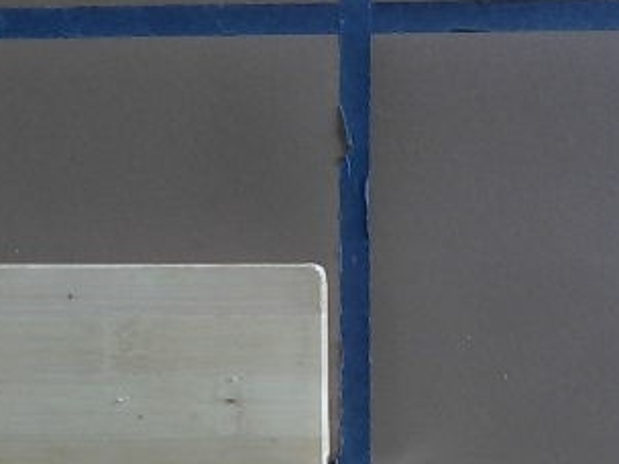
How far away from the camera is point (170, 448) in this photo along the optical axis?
12.03 inches

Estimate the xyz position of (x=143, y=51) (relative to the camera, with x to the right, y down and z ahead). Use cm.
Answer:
(-5.5, -6.0, 32.5)

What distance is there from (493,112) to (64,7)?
0.148m

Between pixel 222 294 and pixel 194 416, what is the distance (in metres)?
0.041

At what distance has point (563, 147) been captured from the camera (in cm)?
31.0

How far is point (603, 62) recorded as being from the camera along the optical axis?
1.017 ft

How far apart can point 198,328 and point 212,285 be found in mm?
15

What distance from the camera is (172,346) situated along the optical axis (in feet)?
1.009

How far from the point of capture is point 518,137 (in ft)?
1.023

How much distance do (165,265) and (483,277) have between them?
105 millimetres

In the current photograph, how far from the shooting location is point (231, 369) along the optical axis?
305 mm

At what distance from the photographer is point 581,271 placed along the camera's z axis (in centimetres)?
30.8

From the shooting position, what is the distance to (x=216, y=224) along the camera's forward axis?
320mm

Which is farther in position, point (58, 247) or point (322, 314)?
point (58, 247)

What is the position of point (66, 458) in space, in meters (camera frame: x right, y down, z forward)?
(-0.079, 0.074, 0.308)

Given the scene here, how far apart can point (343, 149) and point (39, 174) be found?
103mm

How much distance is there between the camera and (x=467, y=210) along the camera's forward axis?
31.3cm

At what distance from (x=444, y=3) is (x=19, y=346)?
0.590ft

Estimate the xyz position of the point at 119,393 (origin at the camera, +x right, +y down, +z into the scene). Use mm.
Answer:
(-62, 53, 308)
